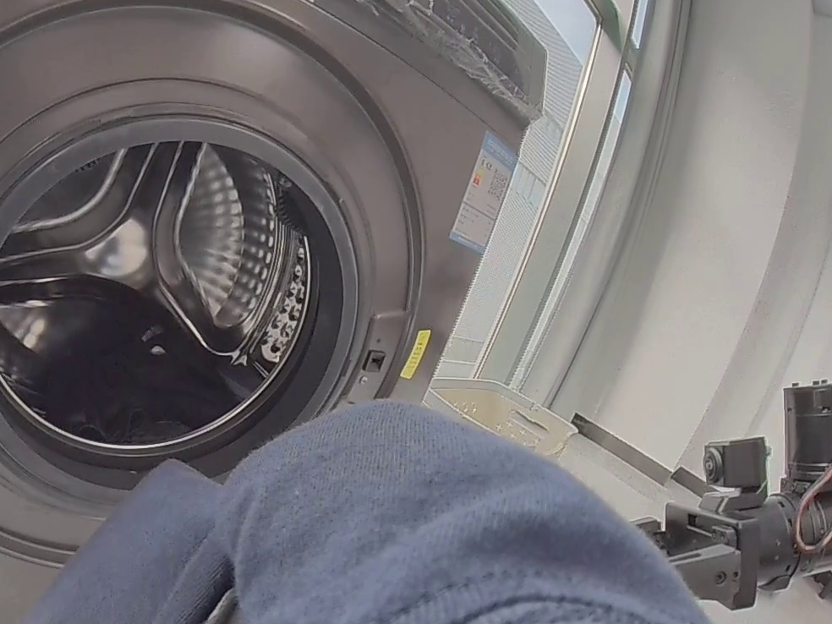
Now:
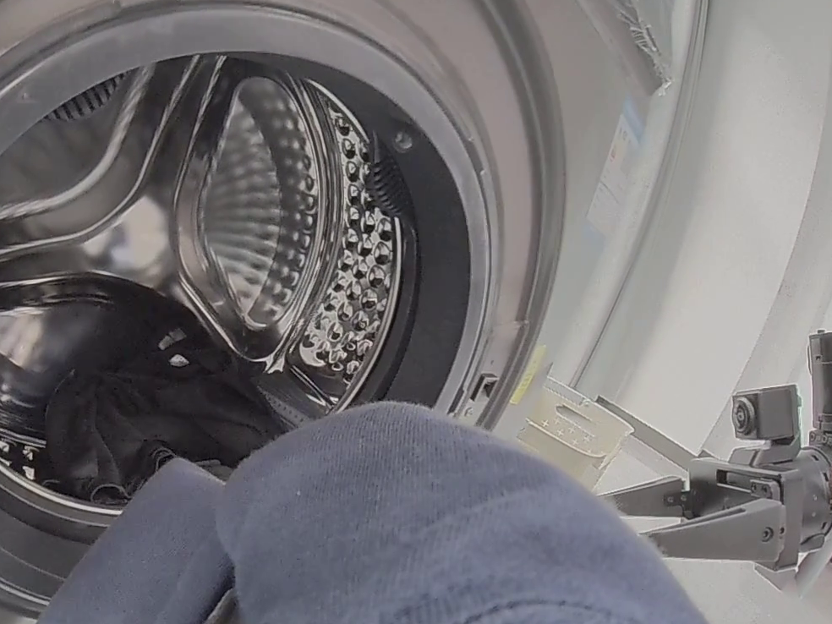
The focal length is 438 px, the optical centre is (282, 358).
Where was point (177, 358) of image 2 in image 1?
[157, 349]
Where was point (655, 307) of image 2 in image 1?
[629, 327]
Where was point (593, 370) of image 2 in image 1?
[570, 385]
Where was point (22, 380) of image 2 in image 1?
[29, 360]
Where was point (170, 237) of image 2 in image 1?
[151, 251]
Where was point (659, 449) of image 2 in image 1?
[635, 464]
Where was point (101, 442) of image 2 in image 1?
[90, 404]
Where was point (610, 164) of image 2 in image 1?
[478, 192]
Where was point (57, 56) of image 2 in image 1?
[71, 151]
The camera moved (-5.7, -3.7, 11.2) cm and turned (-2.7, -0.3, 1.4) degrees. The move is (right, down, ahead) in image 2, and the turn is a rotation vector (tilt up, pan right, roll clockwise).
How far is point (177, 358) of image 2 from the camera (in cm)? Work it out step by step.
Match in image 1: (157, 349)
Lens distortion: small
With the camera's turn undone = (157, 349) rotated by (2.7, 0.3, -1.4) degrees = (159, 331)
Parallax in y = 331 - 358 = -27 px
Pixels from centre = 331 - 358 = -27 px
Depth = (focal length · move down - pixels from centre · move ahead) / parallax = (438 · (-3.7) - (-27) · 11.2) / (-27) = (-1620.6 - (-302.4)) / (-27) = -1318.2 / (-27) = 48.8 cm
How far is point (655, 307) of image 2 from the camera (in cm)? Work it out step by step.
Match in image 1: (629, 327)
Lens distortion: too large to triangulate
Depth ≈ 174.5 cm
